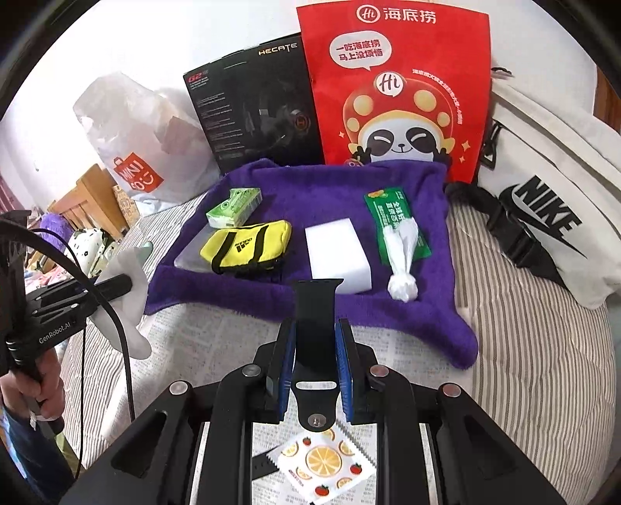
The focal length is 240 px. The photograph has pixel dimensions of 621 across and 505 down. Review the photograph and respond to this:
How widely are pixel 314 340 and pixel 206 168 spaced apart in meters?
0.416

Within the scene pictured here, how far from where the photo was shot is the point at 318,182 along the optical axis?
0.341m

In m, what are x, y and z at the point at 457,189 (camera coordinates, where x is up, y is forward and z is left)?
(0.105, 0.282, -0.200)

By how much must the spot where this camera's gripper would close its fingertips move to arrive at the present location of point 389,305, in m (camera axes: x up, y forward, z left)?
(0.003, 0.056, -0.059)

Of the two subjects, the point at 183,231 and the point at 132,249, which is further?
the point at 183,231

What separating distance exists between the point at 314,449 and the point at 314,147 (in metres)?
0.375

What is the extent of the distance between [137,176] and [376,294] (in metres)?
0.434

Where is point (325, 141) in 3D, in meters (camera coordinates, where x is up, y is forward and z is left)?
(0.179, 0.315, -0.014)

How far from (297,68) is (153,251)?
0.369 metres

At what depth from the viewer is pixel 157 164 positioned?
323 millimetres

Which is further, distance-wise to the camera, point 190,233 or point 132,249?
point 190,233

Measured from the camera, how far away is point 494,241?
24.4 centimetres

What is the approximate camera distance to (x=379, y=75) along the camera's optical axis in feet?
0.707

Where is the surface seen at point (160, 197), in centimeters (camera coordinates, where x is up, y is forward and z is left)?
(13.3, 38.8, 30.7)

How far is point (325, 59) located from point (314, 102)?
0.226 ft

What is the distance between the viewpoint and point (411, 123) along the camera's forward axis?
24.6cm

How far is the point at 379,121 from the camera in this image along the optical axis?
0.261 m

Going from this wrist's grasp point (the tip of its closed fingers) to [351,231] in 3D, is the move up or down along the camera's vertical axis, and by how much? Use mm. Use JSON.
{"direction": "up", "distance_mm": 69}

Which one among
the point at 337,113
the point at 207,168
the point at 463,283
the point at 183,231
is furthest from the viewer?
the point at 207,168

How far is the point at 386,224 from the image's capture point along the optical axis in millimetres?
270

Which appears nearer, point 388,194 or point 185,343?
point 185,343

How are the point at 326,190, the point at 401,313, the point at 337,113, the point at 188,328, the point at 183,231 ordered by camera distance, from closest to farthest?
the point at 401,313
the point at 188,328
the point at 337,113
the point at 183,231
the point at 326,190

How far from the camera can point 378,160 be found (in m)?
0.303

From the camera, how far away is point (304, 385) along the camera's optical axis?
0.111 metres

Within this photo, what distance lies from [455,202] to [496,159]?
9.3 centimetres

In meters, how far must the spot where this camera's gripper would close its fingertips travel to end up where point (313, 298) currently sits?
0.018

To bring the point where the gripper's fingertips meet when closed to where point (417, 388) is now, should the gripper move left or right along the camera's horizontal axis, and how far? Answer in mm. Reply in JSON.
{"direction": "right", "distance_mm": 36}
